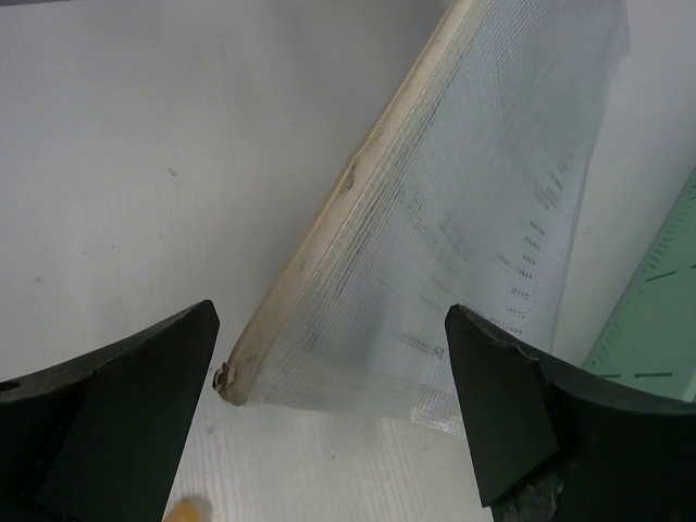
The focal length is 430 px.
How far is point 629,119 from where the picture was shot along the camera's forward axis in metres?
0.34

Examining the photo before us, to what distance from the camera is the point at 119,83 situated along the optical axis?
0.30 m

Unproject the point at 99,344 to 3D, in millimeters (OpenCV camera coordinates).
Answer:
(-146, 45, 248)

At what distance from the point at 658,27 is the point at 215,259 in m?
0.42

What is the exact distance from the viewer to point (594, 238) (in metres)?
0.30

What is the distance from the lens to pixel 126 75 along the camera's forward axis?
298 millimetres

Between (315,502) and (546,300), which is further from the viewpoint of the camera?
(546,300)

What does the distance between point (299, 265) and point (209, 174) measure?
0.19 metres

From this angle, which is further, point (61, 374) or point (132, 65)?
point (132, 65)

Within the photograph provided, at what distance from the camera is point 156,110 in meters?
0.29

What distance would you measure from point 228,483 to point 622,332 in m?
0.25

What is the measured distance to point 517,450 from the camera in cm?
8.9

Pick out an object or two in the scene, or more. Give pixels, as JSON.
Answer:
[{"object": "pouch", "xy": [479, 219]}]

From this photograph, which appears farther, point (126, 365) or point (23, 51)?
point (23, 51)

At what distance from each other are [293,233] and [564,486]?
22.9cm

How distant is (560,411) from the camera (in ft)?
0.23

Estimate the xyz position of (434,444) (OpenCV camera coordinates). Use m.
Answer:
(0.051, 0.106, 0.254)

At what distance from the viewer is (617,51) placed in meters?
0.35
